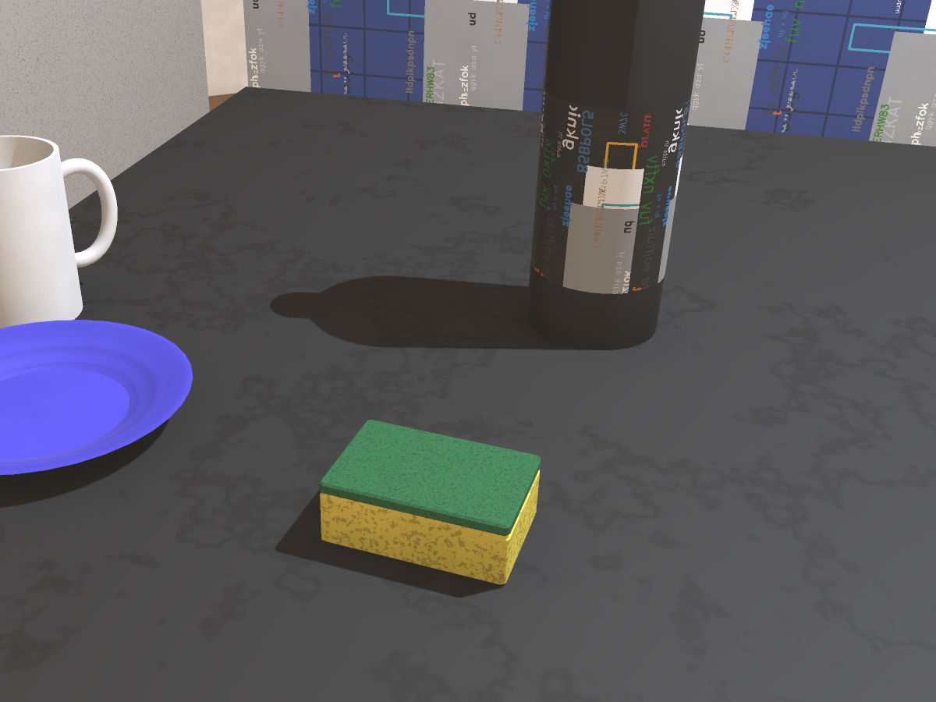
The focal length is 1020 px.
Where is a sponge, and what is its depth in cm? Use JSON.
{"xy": [430, 500], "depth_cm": 45.1}
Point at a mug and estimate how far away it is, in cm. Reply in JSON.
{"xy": [44, 232], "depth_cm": 61.7}
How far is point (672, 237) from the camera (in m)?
0.827
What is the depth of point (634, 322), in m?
0.649
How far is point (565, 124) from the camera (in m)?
0.597
